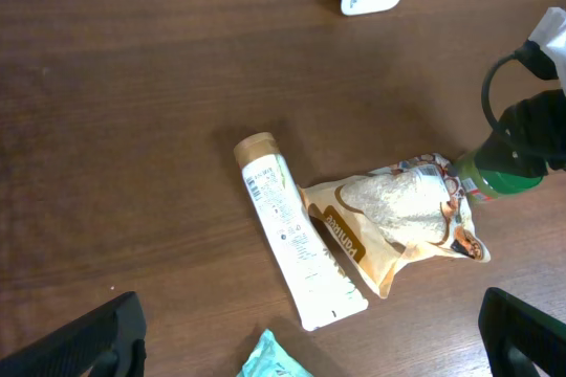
**Question:** With x increasing rightward, is the step dx from the packet located at (393, 213) to the image centre positive?
**Answer:** no

**Question:** If a banner gradually covered the image from the top down, which of the packet located at (393, 213) or the white tube would be hidden first?
**Answer:** the packet

